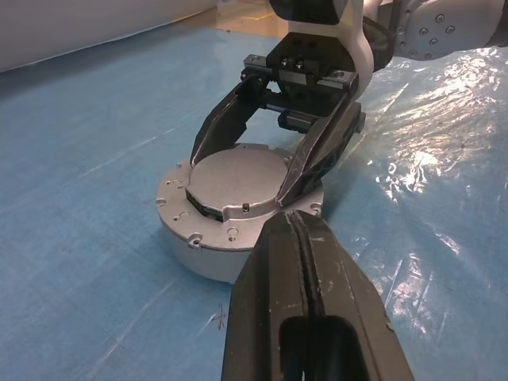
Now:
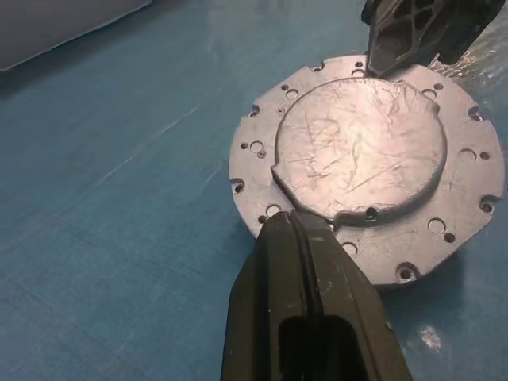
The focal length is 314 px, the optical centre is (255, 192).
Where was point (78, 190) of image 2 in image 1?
[66, 178]
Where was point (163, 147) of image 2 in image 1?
[138, 156]
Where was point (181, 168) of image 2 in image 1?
[146, 175]
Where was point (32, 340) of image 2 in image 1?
[8, 277]
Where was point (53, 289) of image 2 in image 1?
[31, 246]
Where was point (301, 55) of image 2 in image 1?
hidden
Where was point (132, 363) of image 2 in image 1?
[73, 301]
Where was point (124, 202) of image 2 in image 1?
[97, 193]
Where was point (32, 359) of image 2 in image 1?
[6, 289]
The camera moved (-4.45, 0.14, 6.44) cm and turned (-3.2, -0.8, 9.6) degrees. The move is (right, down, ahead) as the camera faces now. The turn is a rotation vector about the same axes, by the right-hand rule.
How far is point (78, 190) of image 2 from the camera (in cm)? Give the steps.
Same point in image 1: (66, 178)
Lens distortion: small
With the camera's turn undone = (66, 178) rotated by (3.2, 0.8, -9.6) degrees = (71, 192)
Shift in x = 71 − 78 = -7 px, too small to triangulate
Estimated depth ≈ 21.9 cm
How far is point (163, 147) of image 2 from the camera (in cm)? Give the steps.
Same point in image 1: (138, 156)
Lens distortion: small
With the camera's turn undone = (138, 156) rotated by (3.2, 0.8, -9.6) degrees = (136, 158)
Shift in x = 136 − 163 = -27 px
Pixels from centre = 136 − 255 = -119 px
Depth = (focal length × move right − pixels from centre × move ahead) ÷ shift = (314 × (-4.45) − (-119) × 6.44) ÷ (-27) = (-1397.3 − (-766.36)) ÷ (-27) = -630.94 ÷ (-27) = 23.4 cm
